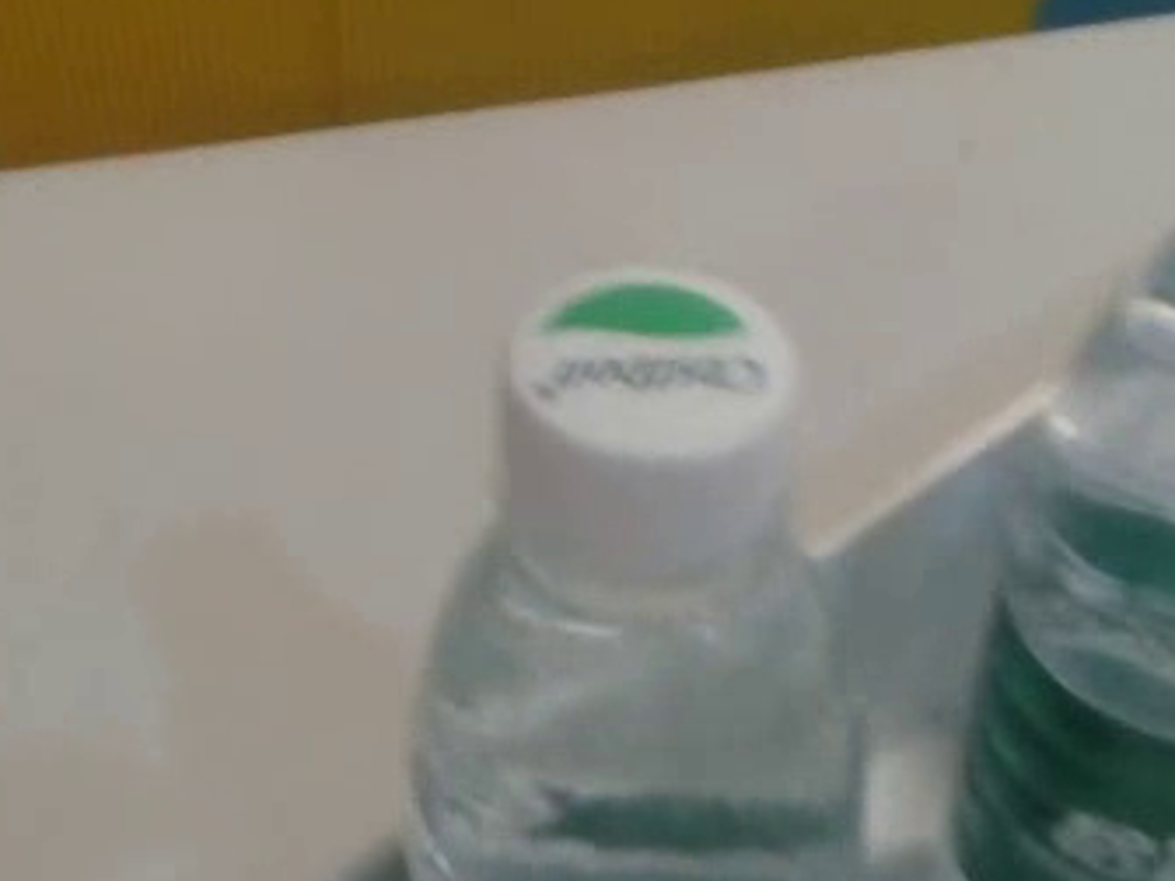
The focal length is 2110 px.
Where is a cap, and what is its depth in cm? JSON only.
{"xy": [652, 382], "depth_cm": 22.2}
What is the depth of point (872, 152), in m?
0.561
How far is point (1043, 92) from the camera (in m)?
0.576
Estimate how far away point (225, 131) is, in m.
0.871
